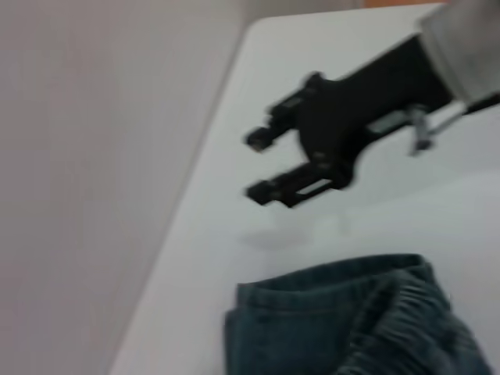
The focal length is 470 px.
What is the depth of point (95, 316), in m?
0.40
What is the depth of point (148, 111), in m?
0.44
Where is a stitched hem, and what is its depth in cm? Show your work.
Pixel: (328, 274)
Opposite edges: (241, 306), (428, 264)
Apparent size = sqrt((428 - 241)**2 + (306 - 264)**2) = 192 px
True size ~ 15.7 cm
Distance = focal length * true size / apparent size = 470 * 15.7 / 192 = 38.4 cm
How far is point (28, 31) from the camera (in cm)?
31.8
